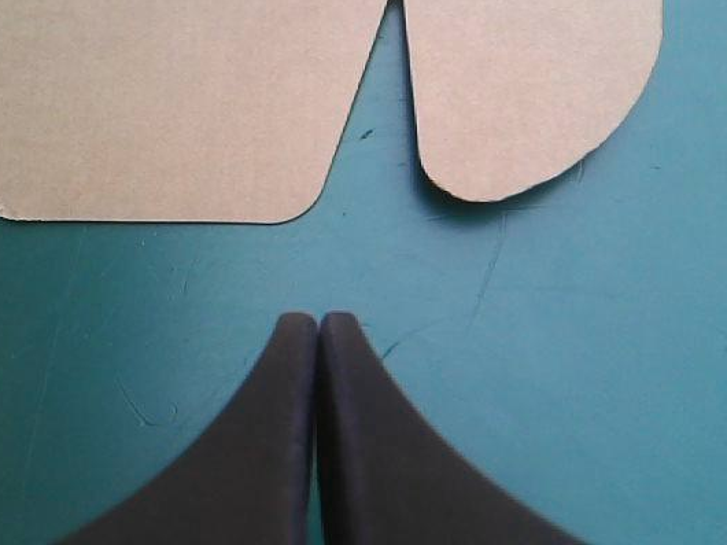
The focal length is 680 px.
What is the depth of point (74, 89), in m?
0.245
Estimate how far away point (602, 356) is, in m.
0.213
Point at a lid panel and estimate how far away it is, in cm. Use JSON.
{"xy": [530, 51], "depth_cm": 24.0}
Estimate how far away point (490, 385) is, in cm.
21.1
